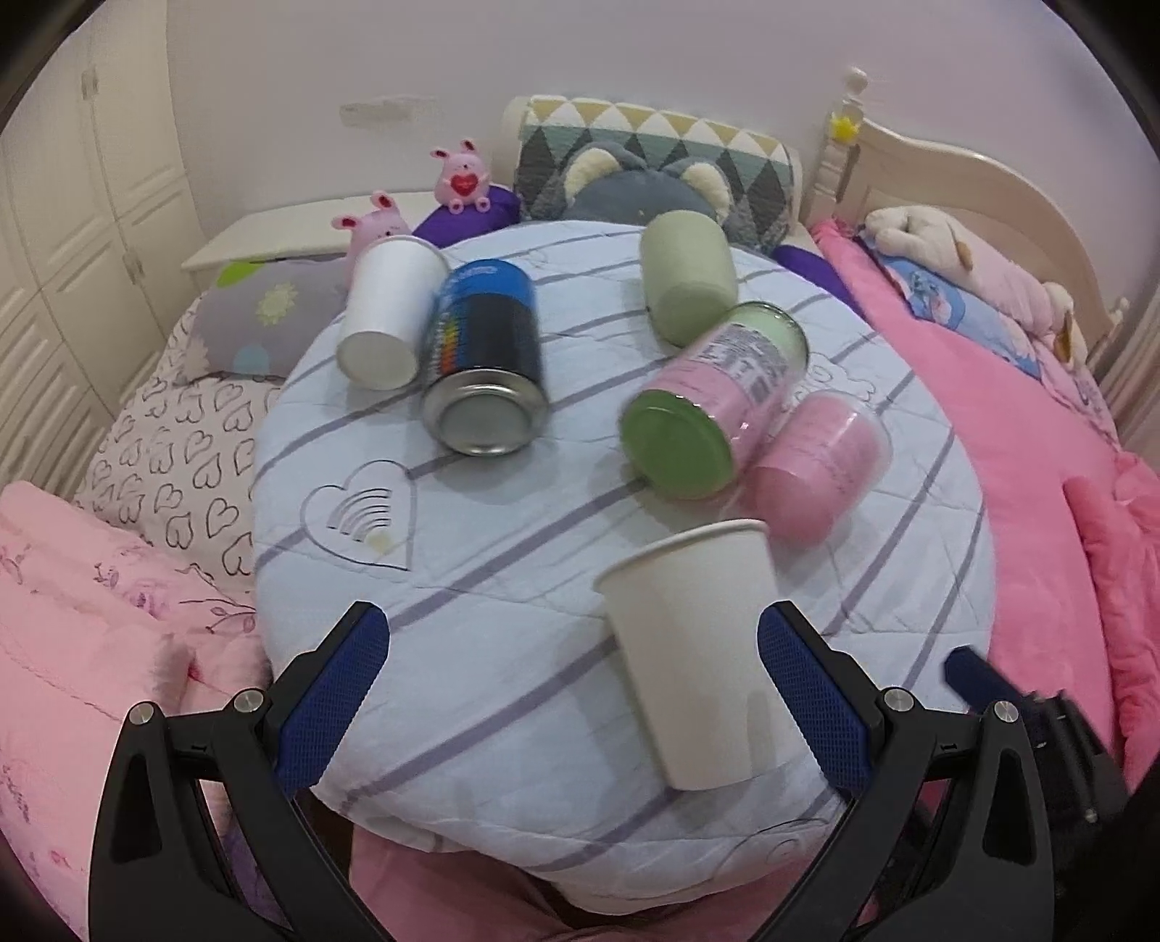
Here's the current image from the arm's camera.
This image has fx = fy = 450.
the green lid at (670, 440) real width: 0.06 metres.
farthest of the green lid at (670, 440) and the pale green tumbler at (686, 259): The pale green tumbler.
